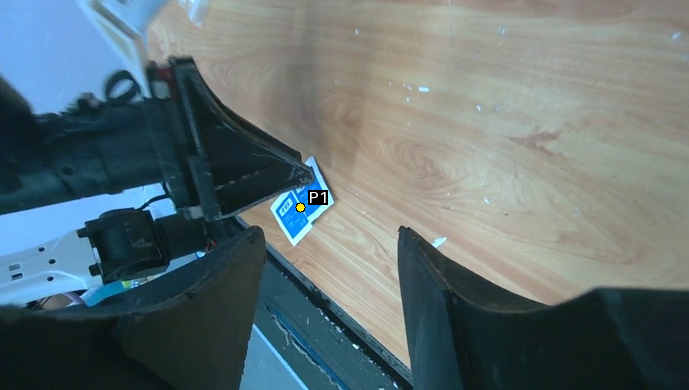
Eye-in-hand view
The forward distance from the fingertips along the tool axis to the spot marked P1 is 4.8 in.
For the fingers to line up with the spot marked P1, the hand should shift 1.3 in left.
